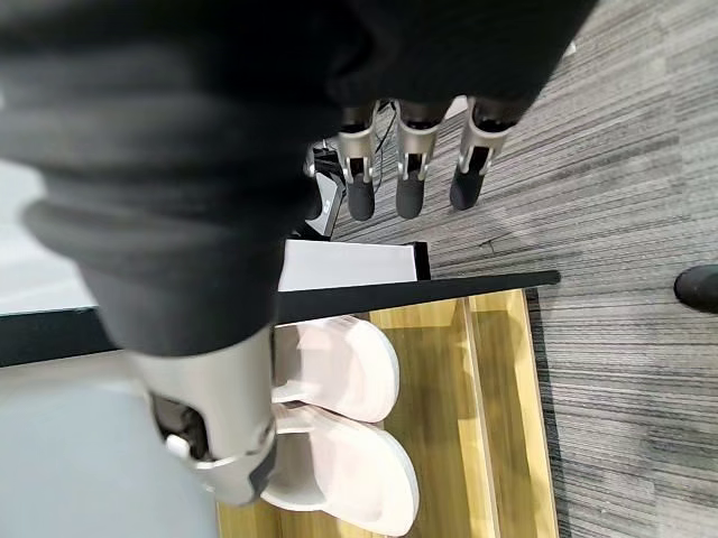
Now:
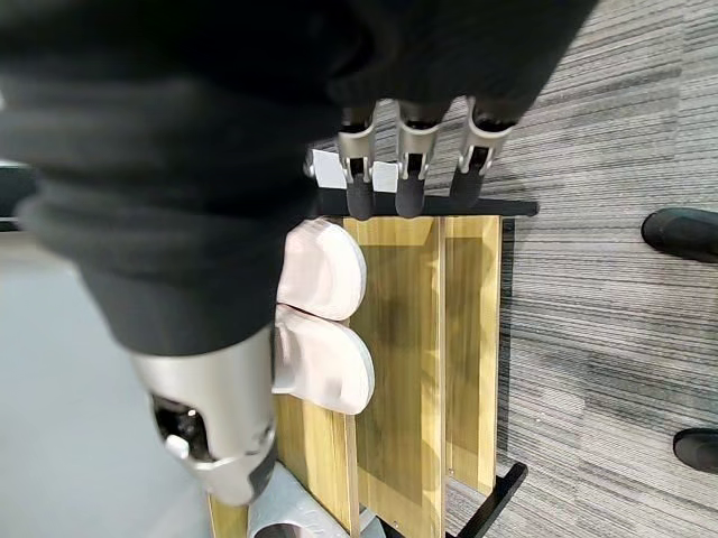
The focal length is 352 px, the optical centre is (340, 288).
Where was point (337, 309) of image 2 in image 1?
[370, 410]
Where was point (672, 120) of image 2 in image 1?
[680, 183]
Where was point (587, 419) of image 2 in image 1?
[660, 506]
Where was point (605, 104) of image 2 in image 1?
[609, 175]
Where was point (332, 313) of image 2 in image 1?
[365, 414]
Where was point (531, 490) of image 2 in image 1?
out of view
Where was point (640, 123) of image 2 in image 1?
[648, 189]
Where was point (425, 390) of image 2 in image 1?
[471, 489]
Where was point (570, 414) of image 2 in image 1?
[639, 500]
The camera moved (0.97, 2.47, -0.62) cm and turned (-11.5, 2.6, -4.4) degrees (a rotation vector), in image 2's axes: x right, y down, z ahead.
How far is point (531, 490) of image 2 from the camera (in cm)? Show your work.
Same point in image 1: out of view, so can't triangulate
Estimated depth: about 72.7 cm
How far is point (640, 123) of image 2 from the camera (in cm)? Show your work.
Same point in image 1: (648, 189)
Lens distortion: small
Without the rotation = (648, 189) rotated by (11.5, -2.6, 4.4) degrees = (651, 138)
Disparity in y = 138 - 123 = 15 px
Pixels from centre = 138 - 288 = -150 px
Depth = (focal length * move down - pixels from centre * move ahead) / disparity = (352 * 2.47 - (-150) * (-0.62)) / 15 = (869.44 - 93) / 15 = 776.44 / 15 = 51.8 cm
